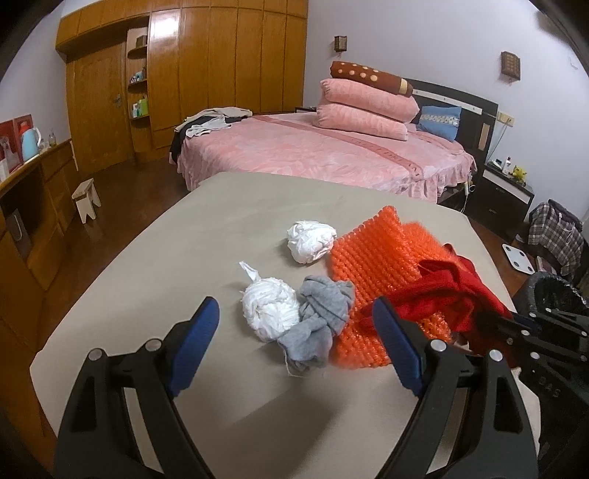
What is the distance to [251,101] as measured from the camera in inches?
108.24

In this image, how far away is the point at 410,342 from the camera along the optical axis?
0.236 ft

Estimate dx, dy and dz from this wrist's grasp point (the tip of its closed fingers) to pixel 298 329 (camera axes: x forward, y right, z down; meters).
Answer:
(0.018, 0.002, 0.026)

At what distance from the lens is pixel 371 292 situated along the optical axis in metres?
0.188

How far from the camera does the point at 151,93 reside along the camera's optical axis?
187.9cm

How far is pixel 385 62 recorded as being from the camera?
1.819m

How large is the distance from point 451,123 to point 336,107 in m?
1.087

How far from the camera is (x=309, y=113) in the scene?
2018 millimetres

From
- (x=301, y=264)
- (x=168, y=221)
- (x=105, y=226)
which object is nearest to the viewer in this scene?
(x=301, y=264)

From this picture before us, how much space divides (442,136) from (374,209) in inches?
67.73

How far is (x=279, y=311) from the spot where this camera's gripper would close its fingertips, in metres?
0.045

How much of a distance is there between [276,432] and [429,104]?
2.476 meters

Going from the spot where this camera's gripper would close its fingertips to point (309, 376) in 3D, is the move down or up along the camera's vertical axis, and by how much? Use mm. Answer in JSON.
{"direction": "down", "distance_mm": 72}

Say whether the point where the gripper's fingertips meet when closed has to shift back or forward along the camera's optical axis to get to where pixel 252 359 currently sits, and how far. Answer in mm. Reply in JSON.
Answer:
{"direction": "forward", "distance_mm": 36}

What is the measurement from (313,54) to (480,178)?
2.945m

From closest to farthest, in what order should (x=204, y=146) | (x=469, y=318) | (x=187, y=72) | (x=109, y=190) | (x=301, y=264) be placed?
(x=469, y=318) → (x=301, y=264) → (x=204, y=146) → (x=109, y=190) → (x=187, y=72)

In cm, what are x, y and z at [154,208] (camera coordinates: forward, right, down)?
(144.5, -106.9, -24.9)

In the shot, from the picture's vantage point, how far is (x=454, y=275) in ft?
0.447

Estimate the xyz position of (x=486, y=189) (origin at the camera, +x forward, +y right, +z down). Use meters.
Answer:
(1.260, 1.476, -0.410)

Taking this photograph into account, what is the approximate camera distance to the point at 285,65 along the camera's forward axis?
2.643 meters

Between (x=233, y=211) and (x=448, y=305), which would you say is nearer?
(x=448, y=305)

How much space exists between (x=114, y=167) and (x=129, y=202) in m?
1.604

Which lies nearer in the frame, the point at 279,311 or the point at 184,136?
the point at 279,311

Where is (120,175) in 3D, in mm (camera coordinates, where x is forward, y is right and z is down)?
(2042, -2143, -806)

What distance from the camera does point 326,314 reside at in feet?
0.546

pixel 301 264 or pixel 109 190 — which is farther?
pixel 109 190

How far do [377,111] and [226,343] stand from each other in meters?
1.441
